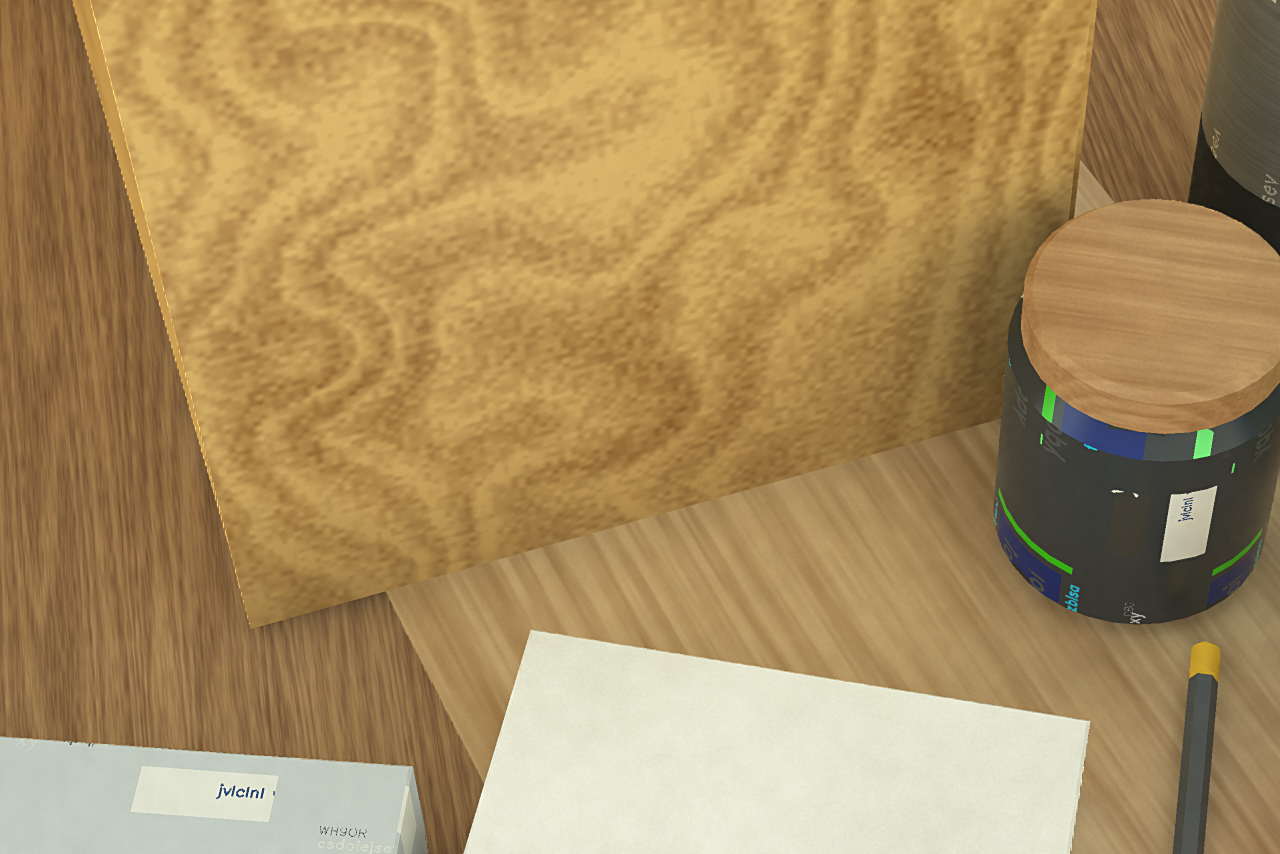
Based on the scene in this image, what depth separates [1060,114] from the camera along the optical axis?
0.718 meters

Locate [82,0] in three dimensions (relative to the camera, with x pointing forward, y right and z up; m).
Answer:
(0.915, -0.174, 0.133)

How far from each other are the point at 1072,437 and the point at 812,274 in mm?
78

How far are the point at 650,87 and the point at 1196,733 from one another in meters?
0.216

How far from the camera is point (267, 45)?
2.038 feet

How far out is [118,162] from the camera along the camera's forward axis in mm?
880

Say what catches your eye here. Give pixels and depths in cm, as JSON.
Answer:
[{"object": "jar", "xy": [1141, 412], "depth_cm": 69.2}]

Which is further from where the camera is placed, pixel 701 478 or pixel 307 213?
pixel 701 478

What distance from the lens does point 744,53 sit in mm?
668

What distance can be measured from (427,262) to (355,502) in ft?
0.280

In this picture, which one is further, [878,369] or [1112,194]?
[1112,194]

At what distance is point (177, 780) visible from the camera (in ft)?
2.295

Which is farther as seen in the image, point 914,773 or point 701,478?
point 701,478

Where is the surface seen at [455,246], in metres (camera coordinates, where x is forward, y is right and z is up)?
(0.686, -0.043, 0.042)

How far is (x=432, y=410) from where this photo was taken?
728 millimetres

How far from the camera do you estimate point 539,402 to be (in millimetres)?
739

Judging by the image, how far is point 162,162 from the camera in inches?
25.09

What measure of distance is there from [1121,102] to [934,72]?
0.205m
